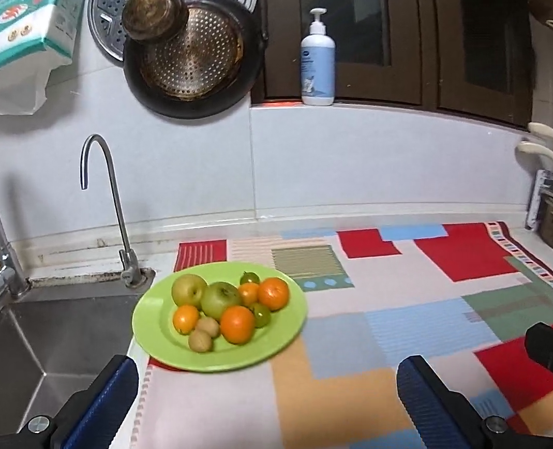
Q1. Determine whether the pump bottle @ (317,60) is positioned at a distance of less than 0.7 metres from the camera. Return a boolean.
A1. True

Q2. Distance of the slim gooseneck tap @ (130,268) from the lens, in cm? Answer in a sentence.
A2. The range from the camera to the slim gooseneck tap @ (130,268) is 47 centimetres.

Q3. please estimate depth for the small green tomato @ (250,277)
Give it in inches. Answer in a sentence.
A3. The z-distance from the camera to the small green tomato @ (250,277) is 17 inches.

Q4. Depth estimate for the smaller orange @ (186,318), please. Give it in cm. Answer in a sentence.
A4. Along the camera's viewing axis, the smaller orange @ (186,318) is 34 centimetres out.

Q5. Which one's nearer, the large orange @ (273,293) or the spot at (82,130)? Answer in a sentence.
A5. Of the large orange @ (273,293) and the spot at (82,130), the shallower in depth is the large orange @ (273,293).

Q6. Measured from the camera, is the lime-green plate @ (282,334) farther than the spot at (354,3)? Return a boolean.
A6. False

